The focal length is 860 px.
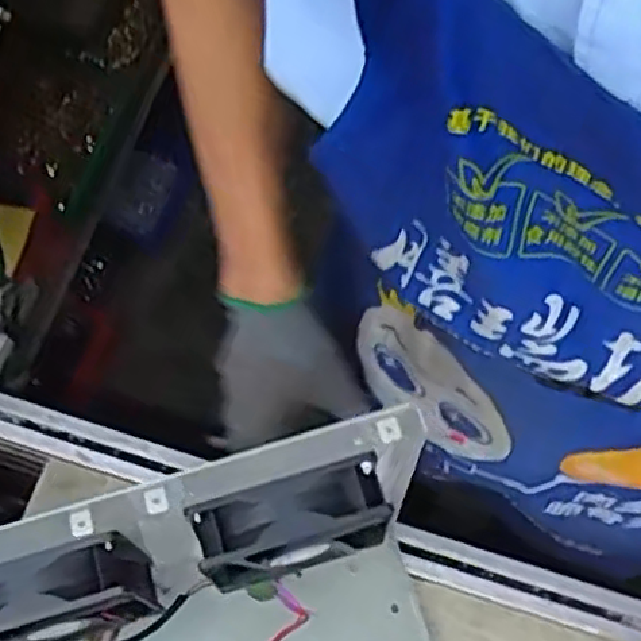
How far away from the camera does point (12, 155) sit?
4.149 ft

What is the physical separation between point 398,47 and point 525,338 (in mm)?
150

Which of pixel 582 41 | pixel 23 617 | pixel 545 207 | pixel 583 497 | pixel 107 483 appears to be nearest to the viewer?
pixel 582 41

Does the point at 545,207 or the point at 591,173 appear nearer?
the point at 591,173

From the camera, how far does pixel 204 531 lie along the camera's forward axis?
0.503 m

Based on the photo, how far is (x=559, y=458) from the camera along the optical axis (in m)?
0.565

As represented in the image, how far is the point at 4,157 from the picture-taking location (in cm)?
125.6

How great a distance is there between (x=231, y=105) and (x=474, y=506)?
65.1 cm

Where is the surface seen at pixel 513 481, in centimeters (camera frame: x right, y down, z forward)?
(14.7, 12.3, 64.8)

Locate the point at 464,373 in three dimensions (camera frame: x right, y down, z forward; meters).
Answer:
(0.092, 0.035, 0.551)

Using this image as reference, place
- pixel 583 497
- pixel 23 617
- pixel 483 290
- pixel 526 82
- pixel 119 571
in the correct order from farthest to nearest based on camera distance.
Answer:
pixel 583 497 > pixel 119 571 > pixel 23 617 > pixel 483 290 > pixel 526 82

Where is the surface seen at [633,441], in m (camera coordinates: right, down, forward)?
(0.192, 0.076, 0.529)

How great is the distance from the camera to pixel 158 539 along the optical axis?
26.23 inches

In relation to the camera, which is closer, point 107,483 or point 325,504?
point 325,504

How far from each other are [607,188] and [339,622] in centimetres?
47.1

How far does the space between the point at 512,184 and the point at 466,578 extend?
1.431 ft

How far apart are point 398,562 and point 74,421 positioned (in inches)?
12.52

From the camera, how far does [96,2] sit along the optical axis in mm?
1333

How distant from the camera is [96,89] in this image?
1.333m

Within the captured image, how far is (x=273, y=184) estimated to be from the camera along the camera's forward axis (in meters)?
0.571

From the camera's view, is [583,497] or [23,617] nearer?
[23,617]

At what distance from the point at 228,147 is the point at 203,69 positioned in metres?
0.048

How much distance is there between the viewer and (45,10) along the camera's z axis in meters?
1.276
